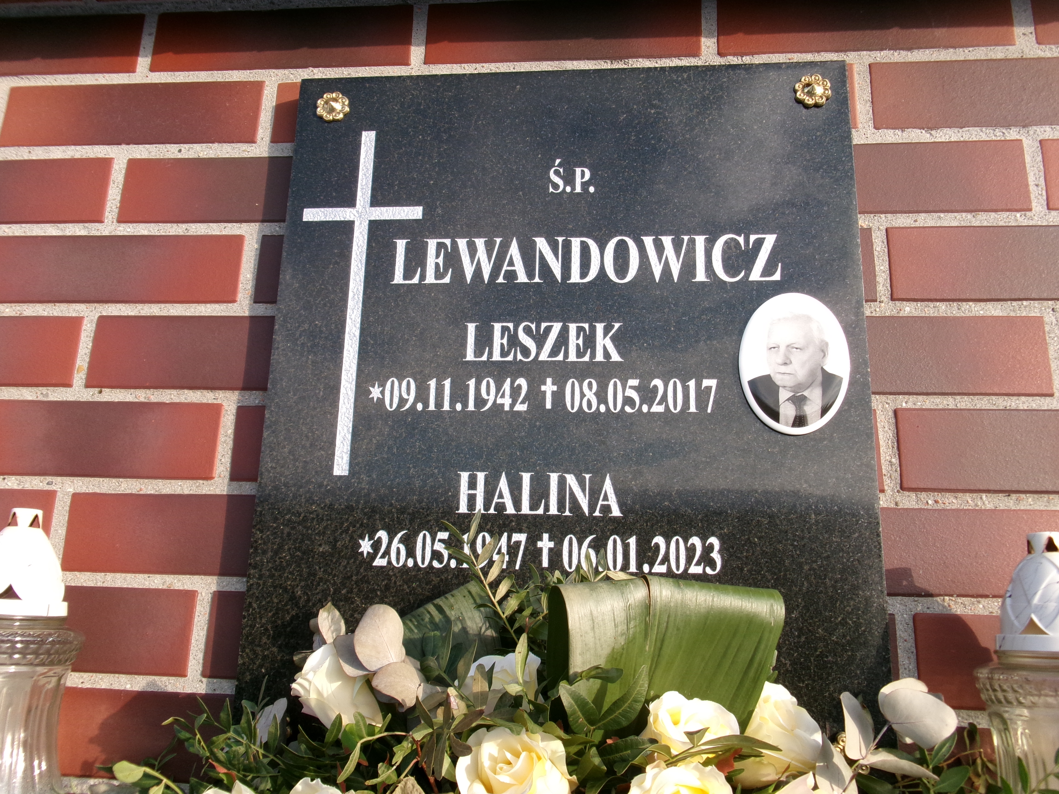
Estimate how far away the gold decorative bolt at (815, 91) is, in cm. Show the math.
Endpoints: (794, 91), (831, 91)
True span ≈ 3.0 cm
Apparent span = 831 - 794 = 37 px
Focal length ≈ 860 px
Distance from the camera = focal length * true span / apparent span = 860 * 3.0 / 37 = 69.7 cm
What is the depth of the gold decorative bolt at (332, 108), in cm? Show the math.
Endpoints: (316, 109), (349, 109)
True span ≈ 2.9 cm
Apparent span = 349 - 316 = 33 px
Distance from the camera = focal length * true span / apparent span = 860 * 2.9 / 33 = 75.6 cm
